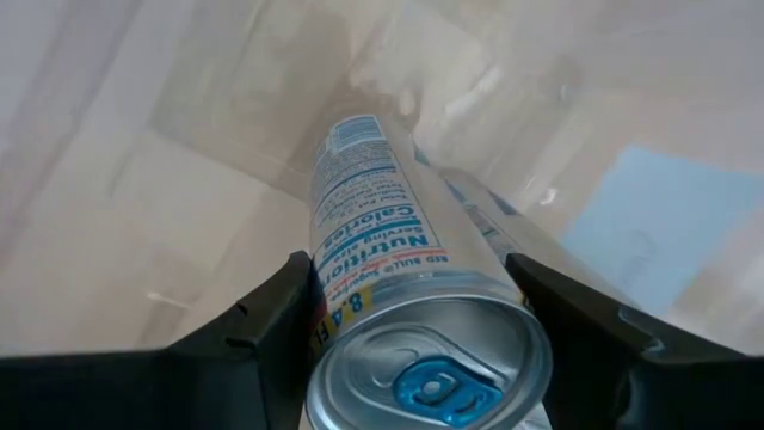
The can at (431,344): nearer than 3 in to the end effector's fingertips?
Yes
